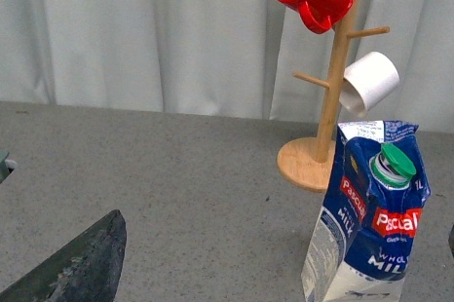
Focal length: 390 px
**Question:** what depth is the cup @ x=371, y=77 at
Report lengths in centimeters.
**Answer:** 51 centimeters

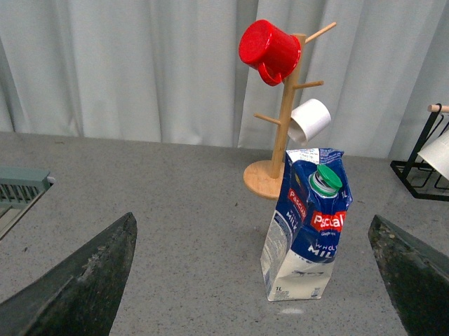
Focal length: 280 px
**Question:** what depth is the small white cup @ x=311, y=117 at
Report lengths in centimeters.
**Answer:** 51 centimeters

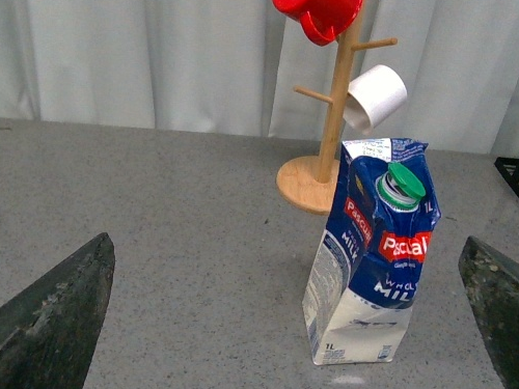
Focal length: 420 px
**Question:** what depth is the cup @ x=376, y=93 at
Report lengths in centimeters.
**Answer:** 51 centimeters

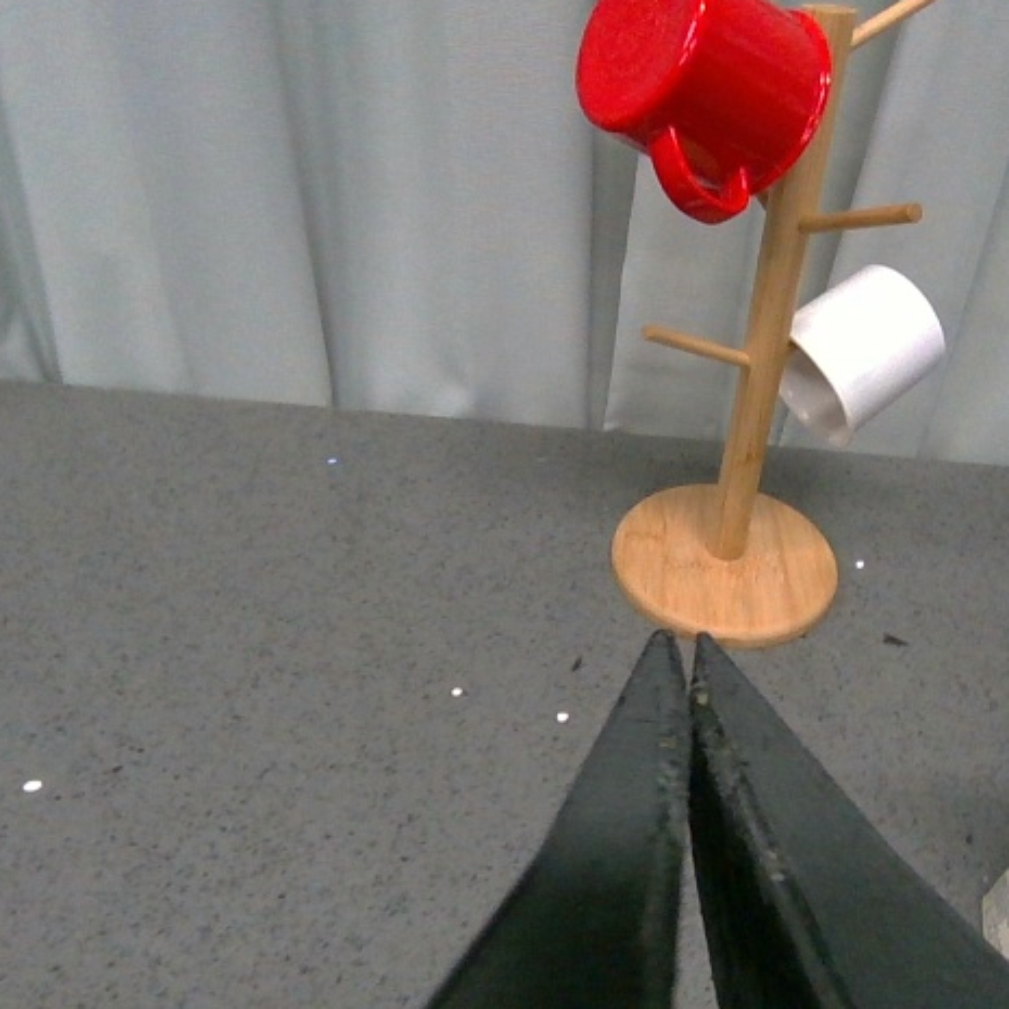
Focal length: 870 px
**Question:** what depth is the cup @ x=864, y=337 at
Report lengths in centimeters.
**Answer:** 41 centimeters

